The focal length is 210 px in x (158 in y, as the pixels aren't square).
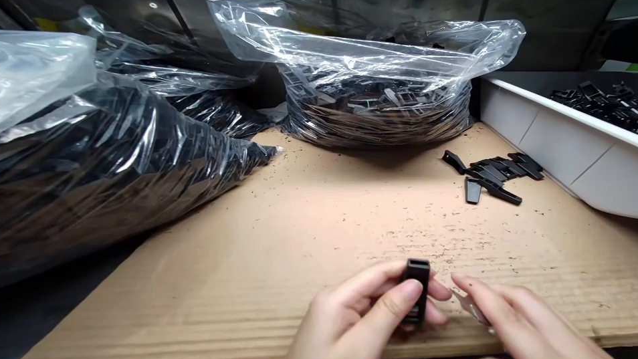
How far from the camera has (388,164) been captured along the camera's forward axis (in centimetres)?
31.3

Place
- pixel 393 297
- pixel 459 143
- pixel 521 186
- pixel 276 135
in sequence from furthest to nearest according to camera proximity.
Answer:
pixel 276 135 → pixel 459 143 → pixel 521 186 → pixel 393 297

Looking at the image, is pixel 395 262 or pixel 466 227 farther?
pixel 466 227

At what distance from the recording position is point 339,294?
12.6 centimetres

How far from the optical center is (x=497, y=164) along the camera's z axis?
25.0 centimetres

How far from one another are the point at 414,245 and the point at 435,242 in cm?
2.1

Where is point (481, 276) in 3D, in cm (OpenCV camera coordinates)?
(13.6, 11.2, 15.8)

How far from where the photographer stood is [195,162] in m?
0.257

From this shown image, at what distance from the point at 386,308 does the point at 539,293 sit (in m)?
0.139

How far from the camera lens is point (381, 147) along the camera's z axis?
345mm

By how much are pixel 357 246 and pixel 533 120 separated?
0.337m

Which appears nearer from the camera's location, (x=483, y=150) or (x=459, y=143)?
(x=483, y=150)

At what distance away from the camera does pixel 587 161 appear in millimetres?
162

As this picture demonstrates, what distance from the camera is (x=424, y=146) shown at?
0.330 meters

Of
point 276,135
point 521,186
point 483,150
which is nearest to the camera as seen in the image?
point 521,186

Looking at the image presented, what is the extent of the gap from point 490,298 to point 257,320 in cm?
16.5

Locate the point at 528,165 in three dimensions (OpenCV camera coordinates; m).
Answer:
(0.296, -0.024, 0.235)

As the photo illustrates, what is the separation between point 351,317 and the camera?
4.72 inches

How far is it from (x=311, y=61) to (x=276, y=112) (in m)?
0.316

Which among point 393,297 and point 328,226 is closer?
point 393,297

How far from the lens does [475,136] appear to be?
335 millimetres

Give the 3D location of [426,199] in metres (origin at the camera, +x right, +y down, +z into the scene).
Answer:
(0.128, 0.034, 0.238)

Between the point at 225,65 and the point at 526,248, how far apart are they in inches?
22.80
